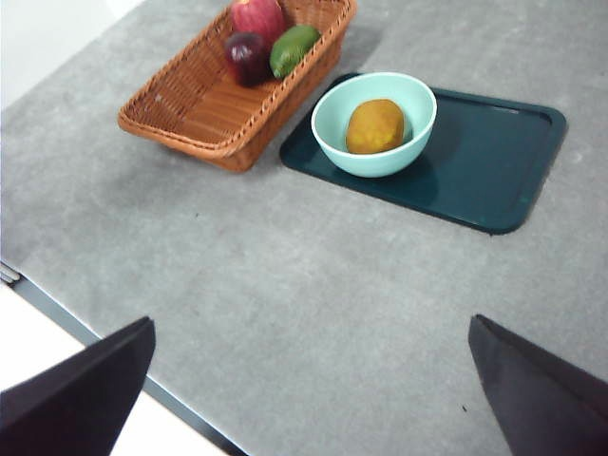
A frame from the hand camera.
Is the bowl at 412,95 wider than a width of 8 centimetres? -> yes
With respect to the bowl at 412,95, what is the relative position of the tray at 482,166 along the camera's left/right, up/down and forward/back axes? Roughly is fine. -> 6 centimetres to the right; 7 centimetres down; 1 centimetre back
